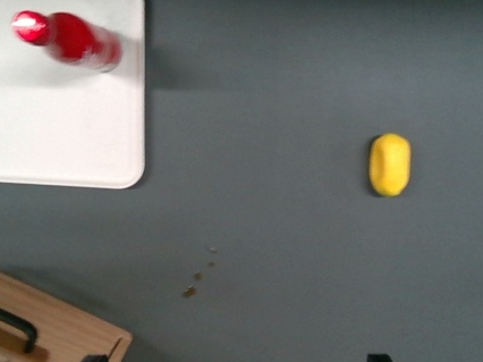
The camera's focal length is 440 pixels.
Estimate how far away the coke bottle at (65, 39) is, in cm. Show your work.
True size ≈ 4.9 cm
Edges: (56, 60), (77, 16)
Size in pixels = √((77 - 56)² + (60 - 16)²) = 49 px
Depth = focal length × true size / size in pixels = 440 × 4.9 / 49 = 44.0 cm
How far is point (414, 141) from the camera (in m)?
0.588
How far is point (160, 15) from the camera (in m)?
0.543
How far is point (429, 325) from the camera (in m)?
0.657
